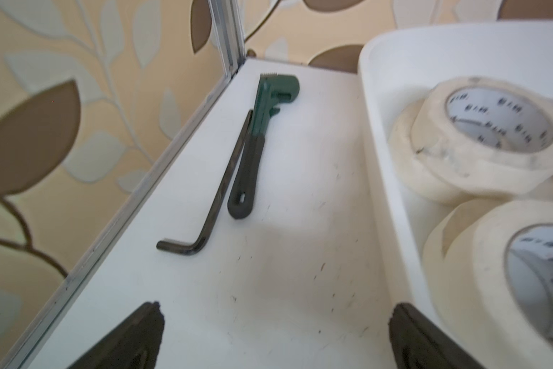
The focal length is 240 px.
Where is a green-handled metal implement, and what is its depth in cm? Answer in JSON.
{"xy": [279, 87], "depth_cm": 33.8}
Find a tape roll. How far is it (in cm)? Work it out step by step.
Pixel: (493, 137)
Edge pixels: (470, 194), (517, 87)
Size in pixels = sqrt((517 - 470)^2 + (194 - 87)^2) = 117 px
True size ≈ 11.1 cm
Depth = focal length * true size / size in pixels = 240 * 11.1 / 117 = 22.8 cm
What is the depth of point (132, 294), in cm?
21.4
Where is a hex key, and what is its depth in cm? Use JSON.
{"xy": [167, 245], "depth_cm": 23.1}
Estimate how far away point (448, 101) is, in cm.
23.0
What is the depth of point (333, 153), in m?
0.29
